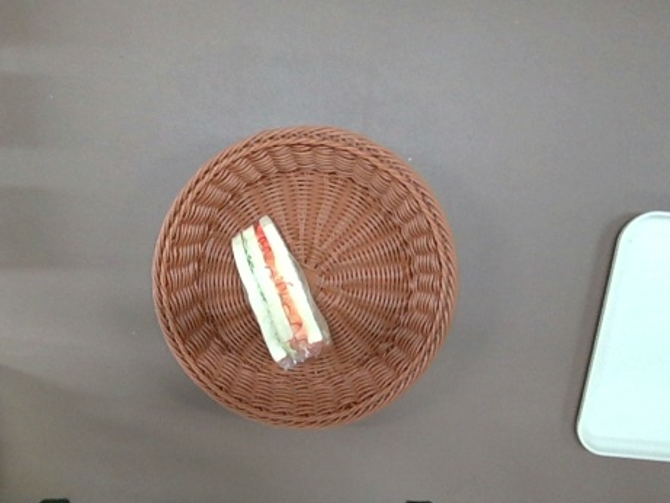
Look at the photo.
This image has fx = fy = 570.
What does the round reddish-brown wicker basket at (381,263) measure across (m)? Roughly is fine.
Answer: 0.29 m
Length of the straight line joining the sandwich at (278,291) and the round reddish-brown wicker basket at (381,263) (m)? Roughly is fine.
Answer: 0.13 m
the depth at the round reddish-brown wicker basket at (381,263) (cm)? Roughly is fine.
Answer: 58 cm
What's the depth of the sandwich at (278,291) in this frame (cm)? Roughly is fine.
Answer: 51 cm
